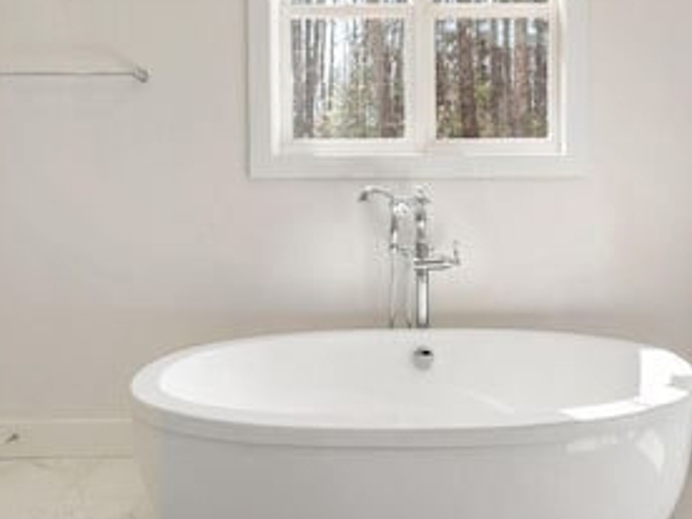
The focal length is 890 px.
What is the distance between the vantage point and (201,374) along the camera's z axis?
9.00ft

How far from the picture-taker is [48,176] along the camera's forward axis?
11.1 feet

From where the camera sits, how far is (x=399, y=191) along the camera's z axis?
3275 millimetres

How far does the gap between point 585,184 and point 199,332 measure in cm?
153

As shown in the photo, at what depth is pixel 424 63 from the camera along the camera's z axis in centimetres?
332

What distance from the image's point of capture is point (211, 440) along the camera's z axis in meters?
2.03

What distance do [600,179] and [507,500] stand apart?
5.27 feet

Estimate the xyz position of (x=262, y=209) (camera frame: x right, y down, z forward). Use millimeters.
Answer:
(-299, -191, 3329)

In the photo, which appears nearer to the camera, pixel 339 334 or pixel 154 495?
pixel 154 495

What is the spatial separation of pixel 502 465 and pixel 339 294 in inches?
58.5

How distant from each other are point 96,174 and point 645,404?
2.19m

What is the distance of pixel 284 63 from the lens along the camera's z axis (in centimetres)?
338

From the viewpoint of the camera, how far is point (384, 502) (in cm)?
196

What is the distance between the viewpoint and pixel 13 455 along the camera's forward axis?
348cm

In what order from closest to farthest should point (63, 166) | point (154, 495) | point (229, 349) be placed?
point (154, 495) → point (229, 349) → point (63, 166)

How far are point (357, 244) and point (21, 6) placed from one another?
1496mm

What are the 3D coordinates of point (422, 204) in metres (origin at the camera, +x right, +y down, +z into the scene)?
(0.28, -0.20, 3.17)

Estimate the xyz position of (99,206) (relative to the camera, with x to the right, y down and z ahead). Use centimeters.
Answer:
(-89, -20, 338)

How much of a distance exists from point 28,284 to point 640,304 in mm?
2259

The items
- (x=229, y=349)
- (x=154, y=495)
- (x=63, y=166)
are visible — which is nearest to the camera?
(x=154, y=495)

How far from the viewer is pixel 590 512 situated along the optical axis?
1985 mm

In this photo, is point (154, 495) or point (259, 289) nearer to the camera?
point (154, 495)
